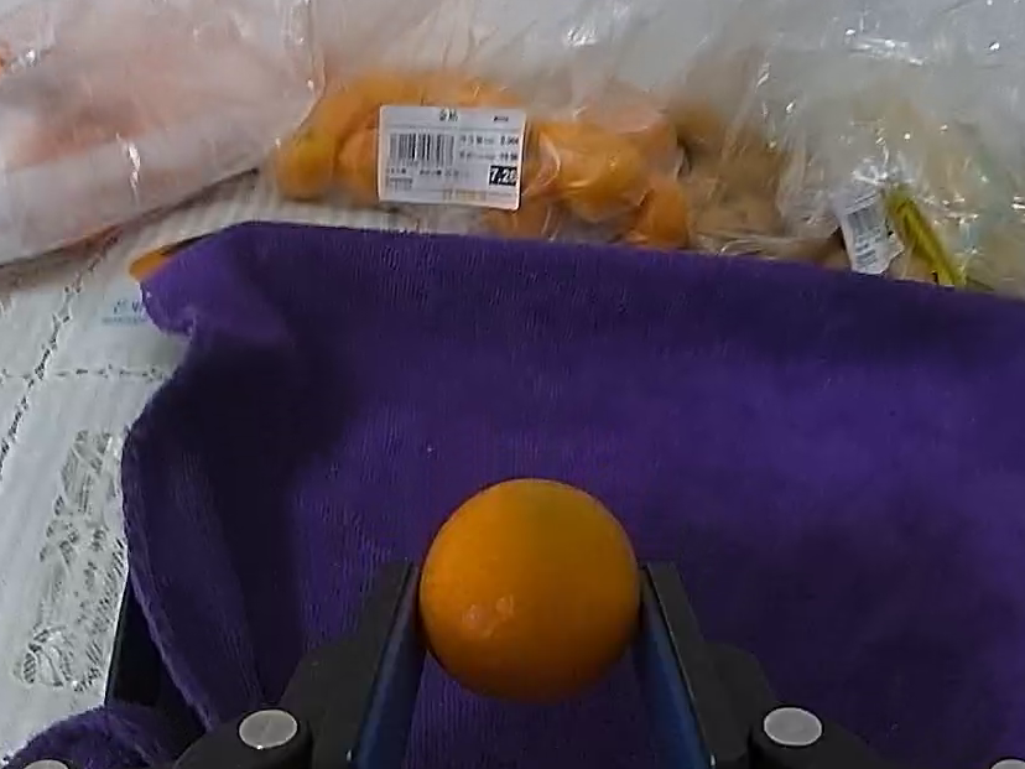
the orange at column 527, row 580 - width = 31 millimetres.
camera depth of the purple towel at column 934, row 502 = 216 millimetres.
